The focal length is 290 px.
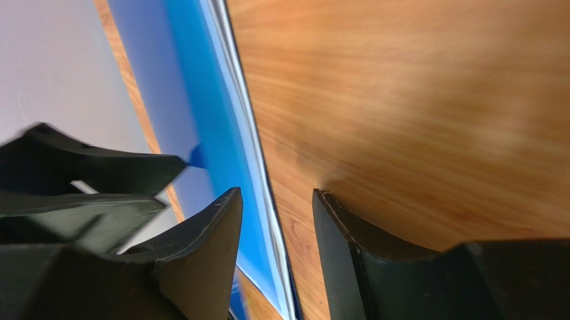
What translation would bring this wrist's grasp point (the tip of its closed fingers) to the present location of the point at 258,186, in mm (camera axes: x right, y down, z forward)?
(-16, 2, 56)

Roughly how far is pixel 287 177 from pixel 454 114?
0.343ft

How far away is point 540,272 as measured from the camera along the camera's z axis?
0.031m

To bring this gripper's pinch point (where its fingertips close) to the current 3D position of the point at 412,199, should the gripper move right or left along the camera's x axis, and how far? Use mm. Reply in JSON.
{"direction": "right", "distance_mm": 48}

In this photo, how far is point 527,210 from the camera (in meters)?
0.074

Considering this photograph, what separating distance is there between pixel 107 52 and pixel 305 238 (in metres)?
0.578

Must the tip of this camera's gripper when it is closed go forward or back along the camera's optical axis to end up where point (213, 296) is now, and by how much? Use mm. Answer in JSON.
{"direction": "back", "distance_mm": 61}

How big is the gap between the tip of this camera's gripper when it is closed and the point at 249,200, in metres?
0.086

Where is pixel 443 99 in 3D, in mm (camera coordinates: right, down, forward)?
(45, -17, 80)

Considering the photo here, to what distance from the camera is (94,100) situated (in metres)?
0.576

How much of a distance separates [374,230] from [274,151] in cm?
9.3

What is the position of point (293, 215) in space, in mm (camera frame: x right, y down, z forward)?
(8, 36, 184)

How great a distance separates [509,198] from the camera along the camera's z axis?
0.249 feet

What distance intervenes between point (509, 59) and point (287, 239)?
17.1 centimetres

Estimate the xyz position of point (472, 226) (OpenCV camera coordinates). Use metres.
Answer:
(0.059, 0.021, 0.088)

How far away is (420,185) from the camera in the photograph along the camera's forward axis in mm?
97

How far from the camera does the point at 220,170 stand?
26.3cm

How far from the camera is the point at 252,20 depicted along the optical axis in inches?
5.41

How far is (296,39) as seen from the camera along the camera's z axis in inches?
4.67

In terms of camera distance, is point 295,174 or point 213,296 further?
point 295,174

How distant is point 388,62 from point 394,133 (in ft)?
0.077

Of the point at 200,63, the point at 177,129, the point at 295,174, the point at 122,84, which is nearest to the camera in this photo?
the point at 295,174

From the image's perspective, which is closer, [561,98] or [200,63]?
[561,98]

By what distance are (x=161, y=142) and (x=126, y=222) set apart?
295 mm

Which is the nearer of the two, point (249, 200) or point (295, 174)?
point (295, 174)

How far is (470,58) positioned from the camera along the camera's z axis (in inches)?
2.78

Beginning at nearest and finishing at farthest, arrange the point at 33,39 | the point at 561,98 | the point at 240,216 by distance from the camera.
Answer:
1. the point at 561,98
2. the point at 240,216
3. the point at 33,39
